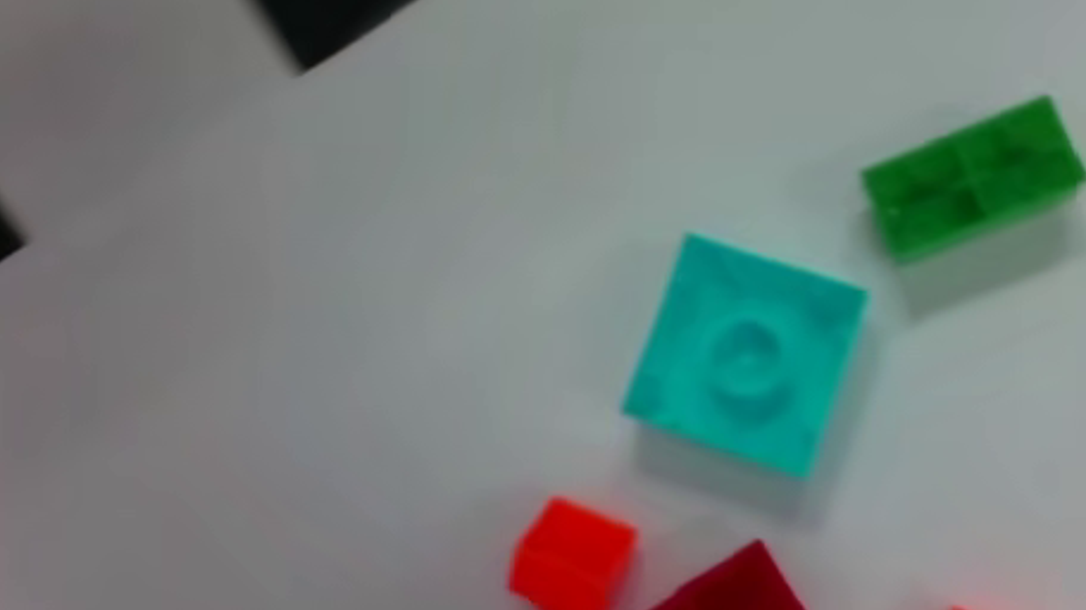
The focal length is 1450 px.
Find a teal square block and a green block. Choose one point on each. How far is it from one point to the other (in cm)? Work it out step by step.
Teal square block: pixel (744, 363), depth ~ 23.8 cm
Green block: pixel (1008, 167), depth ~ 23.1 cm
Difference in the image plane ~ 5.2 cm
Depth difference = 23.8 - 23.1 = 0.7 cm
Straight-line distance = sqrt(difference in the image plane**2 + depth difference**2) = sqrt(5.2**2 + 0.7**2) = 5.2 cm
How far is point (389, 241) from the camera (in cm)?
25.7
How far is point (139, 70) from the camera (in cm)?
27.1
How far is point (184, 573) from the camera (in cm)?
25.2
